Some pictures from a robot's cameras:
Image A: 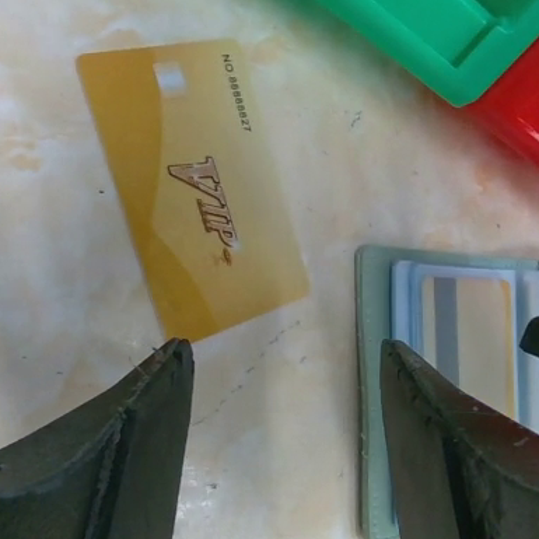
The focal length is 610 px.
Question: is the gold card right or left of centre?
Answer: left

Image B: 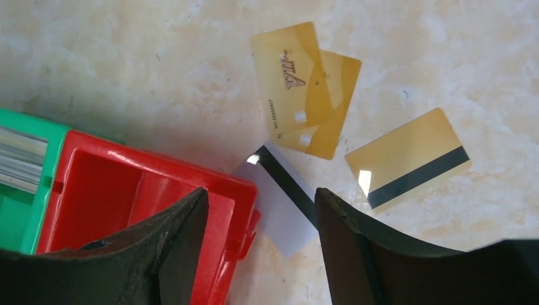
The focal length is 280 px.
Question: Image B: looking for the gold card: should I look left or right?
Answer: right

